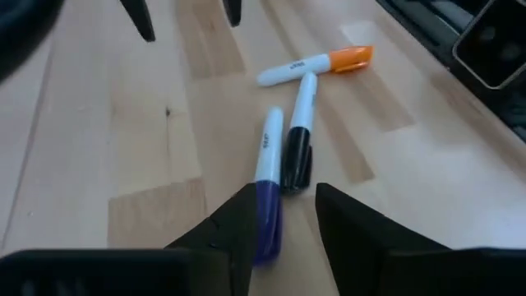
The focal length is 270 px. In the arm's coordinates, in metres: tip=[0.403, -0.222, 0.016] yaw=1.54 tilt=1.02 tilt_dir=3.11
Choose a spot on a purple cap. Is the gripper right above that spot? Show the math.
Purple cap: at (267, 234)
Spot straight below the gripper: (287, 216)
Gap right in the image ≈ -0.009 m
Gap up in the image ≈ -0.011 m
Image right, in the arm's axes = (cos(yaw), sin(yaw)) = (cos(1.54), sin(1.54)) = (0.031, 1.000)
Image up, in the arm's axes = (-sin(yaw), cos(yaw)) = (-1.000, 0.031)
Move = gap right · image right + gap up · image up = -0.009 · (0.031, 1.000) + (-0.011) · (-1.000, 0.031) = (0.011, -0.009) m
New position = tip + move = (0.403, -0.222) + (0.011, -0.009) = (0.414, -0.231) m
Length of the move = √(0.011² + (-0.009)²) = 0.014 m
Lined up (within 0.02 m)? 0.014 < 0.02, so yes
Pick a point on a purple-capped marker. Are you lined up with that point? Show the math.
Purple-capped marker: at (267, 178)
Spot straight below the gripper: (287, 216)
Gap right in the image ≈ -0.008 m
Gap up in the image ≈ 0.015 m
Image right, in the arm's axes = (cos(yaw), sin(yaw)) = (cos(1.54), sin(1.54)) = (0.031, 1.000)
Image up, in the arm's axes = (-sin(yaw), cos(yaw)) = (-1.000, 0.031)
Move = gap right · image right + gap up · image up = -0.008 · (0.031, 1.000) + 0.015 · (-1.000, 0.031) = (-0.015, -0.008) m
New position = tip + move = (0.403, -0.222) + (-0.015, -0.008) = (0.388, -0.230) m
Length of the move = √((-0.015)² + (-0.008)²) = 0.017 m
Lined up (within 0.02 m)? 0.017 < 0.02, so yes
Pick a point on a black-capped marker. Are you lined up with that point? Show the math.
Black-capped marker: at (297, 131)
Spot straight below the gripper: (287, 216)
Gap right in the image ≈ 0.008 m
Gap up in the image ≈ 0.044 m
Image right, in the arm's axes = (cos(yaw), sin(yaw)) = (cos(1.54), sin(1.54)) = (0.031, 1.000)
Image up, in the arm's axes = (-sin(yaw), cos(yaw)) = (-1.000, 0.031)
Move = gap right · image right + gap up · image up = 0.008 · (0.031, 1.000) + 0.044 · (-1.000, 0.031) = (-0.044, 0.009) m
New position = tip + move = (0.403, -0.222) + (-0.044, 0.009) = (0.359, -0.213) m
Length of the move = √((-0.044)² + 0.009²) = 0.045 m
Lined up (within 0.02 m)? 0.045 ≥ 0.02, so no
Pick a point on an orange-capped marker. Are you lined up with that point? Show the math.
Orange-capped marker: at (316, 67)
Spot straight below the gripper: (287, 216)
Gap right in the image ≈ 0.025 m
Gap up in the image ≈ 0.101 m
Image right, in the arm's axes = (cos(yaw), sin(yaw)) = (cos(1.54), sin(1.54)) = (0.031, 1.000)
Image up, in the arm's axes = (-sin(yaw), cos(yaw)) = (-1.000, 0.031)
Move = gap right · image right + gap up · image up = 0.025 · (0.031, 1.000) + 0.101 · (-1.000, 0.031) = (-0.100, 0.028) m
New position = tip + move = (0.403, -0.222) + (-0.100, 0.028) = (0.303, -0.194) m
Length of the move = √((-0.100)² + 0.028²) = 0.104 m
Lined up (within 0.02 m)? 0.104 ≥ 0.02, so no
